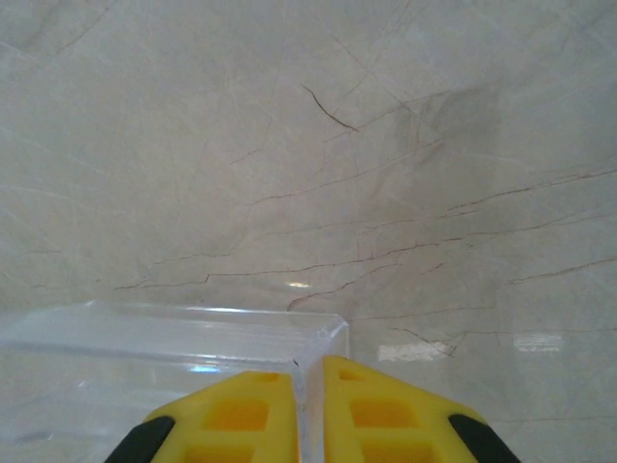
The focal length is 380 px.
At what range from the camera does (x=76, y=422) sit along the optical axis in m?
0.193

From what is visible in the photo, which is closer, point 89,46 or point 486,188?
point 486,188

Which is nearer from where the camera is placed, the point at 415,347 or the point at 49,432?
the point at 415,347

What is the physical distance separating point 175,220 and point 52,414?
0.142 m

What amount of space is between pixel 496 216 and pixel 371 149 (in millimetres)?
42

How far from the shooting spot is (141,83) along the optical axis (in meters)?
0.137

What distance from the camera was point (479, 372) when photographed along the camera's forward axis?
0.122 metres

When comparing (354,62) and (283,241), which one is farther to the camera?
(283,241)

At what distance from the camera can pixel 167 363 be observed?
0.522 ft

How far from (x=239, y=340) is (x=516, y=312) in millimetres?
97

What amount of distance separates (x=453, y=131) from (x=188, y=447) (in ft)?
0.329

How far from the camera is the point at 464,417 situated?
0.203 ft

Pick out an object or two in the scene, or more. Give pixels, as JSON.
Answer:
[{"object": "clear plastic tray", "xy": [145, 338]}]

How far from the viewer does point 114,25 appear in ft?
0.444

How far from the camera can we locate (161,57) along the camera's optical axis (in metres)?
0.132

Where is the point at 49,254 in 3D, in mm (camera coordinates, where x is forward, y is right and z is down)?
(174, -118, 10)

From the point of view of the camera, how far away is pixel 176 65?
131 millimetres

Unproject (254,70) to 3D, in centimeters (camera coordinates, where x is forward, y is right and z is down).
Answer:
(12.3, -1.6, -5.3)
